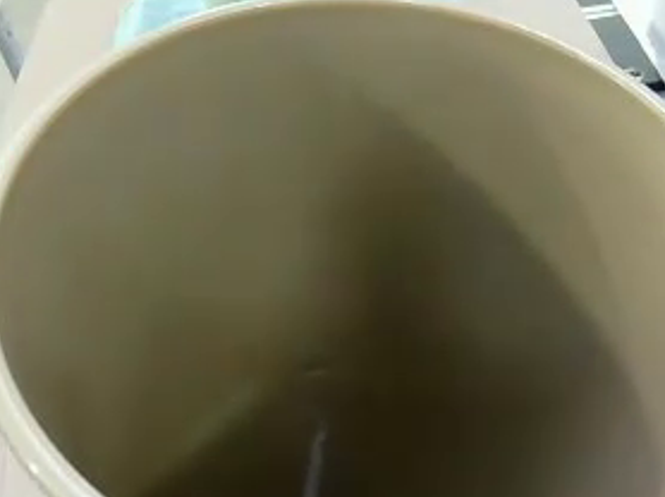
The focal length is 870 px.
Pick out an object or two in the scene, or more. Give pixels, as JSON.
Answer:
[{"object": "tan cup", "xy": [369, 381]}]

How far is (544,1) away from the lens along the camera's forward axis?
832mm

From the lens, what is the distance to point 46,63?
3.022 feet

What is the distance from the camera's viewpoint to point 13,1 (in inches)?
123.95

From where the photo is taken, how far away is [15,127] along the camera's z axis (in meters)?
0.839
